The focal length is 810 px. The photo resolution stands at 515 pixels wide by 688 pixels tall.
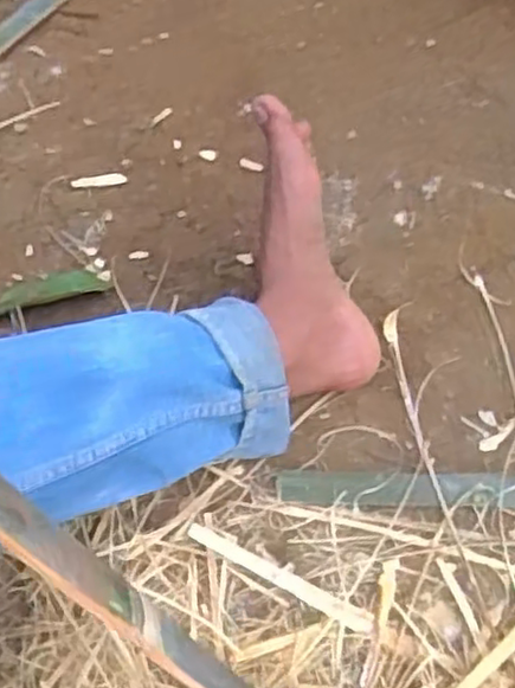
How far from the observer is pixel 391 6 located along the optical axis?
98.7cm

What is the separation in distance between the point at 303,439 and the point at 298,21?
532mm

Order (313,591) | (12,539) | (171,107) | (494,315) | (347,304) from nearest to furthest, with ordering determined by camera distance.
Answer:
(12,539), (313,591), (347,304), (494,315), (171,107)

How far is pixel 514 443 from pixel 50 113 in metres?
0.58

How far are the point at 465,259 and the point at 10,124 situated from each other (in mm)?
484

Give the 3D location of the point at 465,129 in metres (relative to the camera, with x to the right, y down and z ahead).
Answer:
(0.211, -0.213, 0.876)

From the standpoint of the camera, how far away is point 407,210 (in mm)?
831

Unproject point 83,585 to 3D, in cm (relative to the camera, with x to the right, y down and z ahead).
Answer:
(-8.2, 11.3, 36.3)

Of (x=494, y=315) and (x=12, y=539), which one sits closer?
(x=12, y=539)

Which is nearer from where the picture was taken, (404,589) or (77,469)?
(77,469)

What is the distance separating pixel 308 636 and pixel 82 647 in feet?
0.55

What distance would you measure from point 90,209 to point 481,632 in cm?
52.9

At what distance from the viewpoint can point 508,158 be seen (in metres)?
0.86

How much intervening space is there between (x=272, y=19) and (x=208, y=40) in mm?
80

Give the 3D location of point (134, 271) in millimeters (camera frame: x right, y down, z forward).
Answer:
(-117, -65, 776)

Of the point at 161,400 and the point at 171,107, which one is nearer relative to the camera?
the point at 161,400

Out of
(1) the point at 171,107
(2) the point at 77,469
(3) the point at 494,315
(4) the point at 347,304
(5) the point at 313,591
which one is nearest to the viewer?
(2) the point at 77,469

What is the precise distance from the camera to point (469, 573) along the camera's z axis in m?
0.62

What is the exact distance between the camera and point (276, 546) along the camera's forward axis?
24.91 inches

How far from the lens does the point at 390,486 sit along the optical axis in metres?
0.65

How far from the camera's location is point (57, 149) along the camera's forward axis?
86.4 cm

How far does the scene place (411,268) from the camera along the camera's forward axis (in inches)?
31.08

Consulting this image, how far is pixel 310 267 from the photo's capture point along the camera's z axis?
0.67 metres
